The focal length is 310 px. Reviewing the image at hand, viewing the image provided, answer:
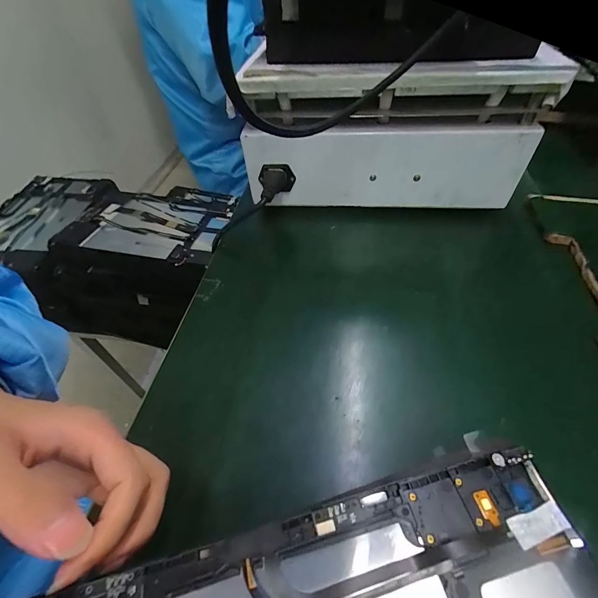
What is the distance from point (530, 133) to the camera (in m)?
0.29

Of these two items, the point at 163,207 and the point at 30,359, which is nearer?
the point at 30,359

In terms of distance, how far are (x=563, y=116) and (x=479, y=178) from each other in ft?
1.23

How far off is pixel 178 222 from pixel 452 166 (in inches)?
14.75

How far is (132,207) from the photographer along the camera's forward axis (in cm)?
49.9

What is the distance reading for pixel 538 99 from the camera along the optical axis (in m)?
0.28

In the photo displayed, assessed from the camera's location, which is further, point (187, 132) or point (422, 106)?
point (187, 132)

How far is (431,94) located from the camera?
27.8 cm

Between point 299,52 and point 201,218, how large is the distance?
266 mm

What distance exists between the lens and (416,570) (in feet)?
0.38

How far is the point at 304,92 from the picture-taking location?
0.29 metres

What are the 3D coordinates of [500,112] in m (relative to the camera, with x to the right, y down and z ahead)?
(0.191, -0.177, 0.290)

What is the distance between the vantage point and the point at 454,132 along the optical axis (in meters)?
0.30

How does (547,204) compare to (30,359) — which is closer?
(30,359)

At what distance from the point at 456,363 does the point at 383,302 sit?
6.11 inches

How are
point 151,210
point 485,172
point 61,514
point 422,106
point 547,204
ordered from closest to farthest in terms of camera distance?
1. point 61,514
2. point 422,106
3. point 485,172
4. point 547,204
5. point 151,210

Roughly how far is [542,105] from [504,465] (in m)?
0.31

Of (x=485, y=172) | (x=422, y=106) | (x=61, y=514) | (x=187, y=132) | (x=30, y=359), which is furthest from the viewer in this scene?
(x=187, y=132)

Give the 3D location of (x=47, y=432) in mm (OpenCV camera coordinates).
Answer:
(-119, 63, 145)

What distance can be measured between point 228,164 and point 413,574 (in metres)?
0.83

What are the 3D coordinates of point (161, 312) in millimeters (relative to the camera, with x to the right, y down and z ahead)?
(-208, 21, 462)

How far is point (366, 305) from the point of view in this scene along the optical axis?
0.49 m

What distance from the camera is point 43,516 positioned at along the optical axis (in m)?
0.12
